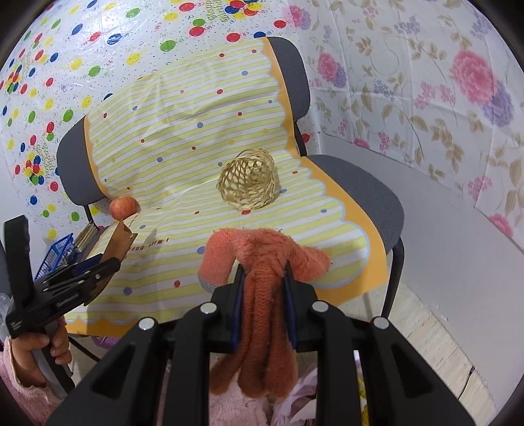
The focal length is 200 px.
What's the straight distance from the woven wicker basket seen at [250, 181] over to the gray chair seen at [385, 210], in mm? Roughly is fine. roughly 202 millimeters
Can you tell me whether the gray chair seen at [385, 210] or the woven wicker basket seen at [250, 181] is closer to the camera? the gray chair
